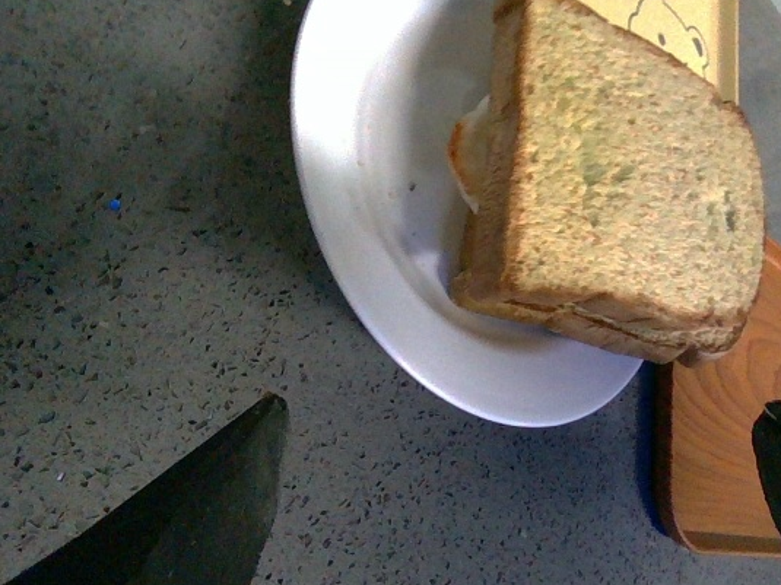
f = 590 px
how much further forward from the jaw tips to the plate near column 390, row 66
15.0 centimetres
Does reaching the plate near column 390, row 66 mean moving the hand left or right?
Left
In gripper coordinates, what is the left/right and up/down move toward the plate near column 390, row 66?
Left 3.7 centimetres, up 3.5 centimetres
